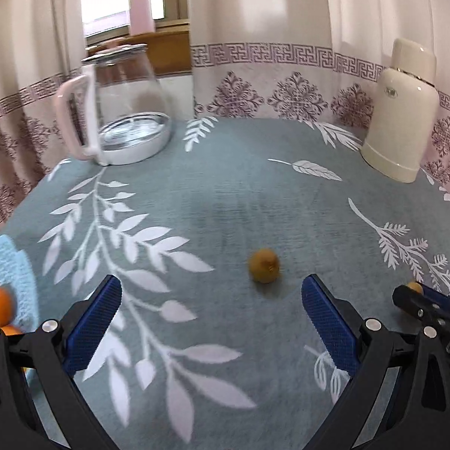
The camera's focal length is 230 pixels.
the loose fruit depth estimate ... 17.6 cm
